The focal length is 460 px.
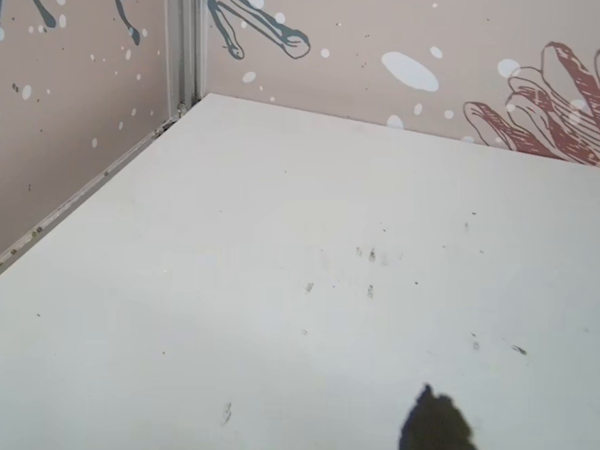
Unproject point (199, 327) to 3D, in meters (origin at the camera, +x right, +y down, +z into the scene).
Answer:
(-0.065, 0.060, 0.294)

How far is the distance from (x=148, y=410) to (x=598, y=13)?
512 mm

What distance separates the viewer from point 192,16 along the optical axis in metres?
0.555

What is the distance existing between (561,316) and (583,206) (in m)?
0.145

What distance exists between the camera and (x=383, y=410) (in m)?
0.278

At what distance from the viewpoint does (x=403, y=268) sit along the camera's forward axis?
1.205 feet

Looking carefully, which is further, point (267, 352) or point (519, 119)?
point (519, 119)

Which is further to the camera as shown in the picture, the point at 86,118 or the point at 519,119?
the point at 519,119

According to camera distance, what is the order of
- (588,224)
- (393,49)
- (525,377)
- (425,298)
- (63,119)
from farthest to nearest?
1. (393,49)
2. (588,224)
3. (63,119)
4. (425,298)
5. (525,377)

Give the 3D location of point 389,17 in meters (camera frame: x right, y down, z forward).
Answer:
(0.094, -0.216, 0.532)

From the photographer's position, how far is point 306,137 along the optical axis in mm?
509

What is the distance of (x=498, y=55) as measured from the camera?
532mm

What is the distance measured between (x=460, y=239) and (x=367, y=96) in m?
0.236

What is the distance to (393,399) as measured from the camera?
28.4cm

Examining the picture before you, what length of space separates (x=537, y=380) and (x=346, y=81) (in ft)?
1.195

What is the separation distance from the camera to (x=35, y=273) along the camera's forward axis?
0.302m

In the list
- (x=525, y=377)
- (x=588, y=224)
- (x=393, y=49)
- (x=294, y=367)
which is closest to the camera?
(x=294, y=367)

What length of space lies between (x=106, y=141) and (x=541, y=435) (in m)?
0.430

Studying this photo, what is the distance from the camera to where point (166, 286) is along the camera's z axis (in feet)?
1.037

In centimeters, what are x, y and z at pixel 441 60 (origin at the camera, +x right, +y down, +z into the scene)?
(14.6, -17.0, 54.4)

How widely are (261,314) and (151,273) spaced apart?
0.272ft

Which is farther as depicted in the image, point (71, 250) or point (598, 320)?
point (598, 320)

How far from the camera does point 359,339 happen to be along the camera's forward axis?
31.2 centimetres
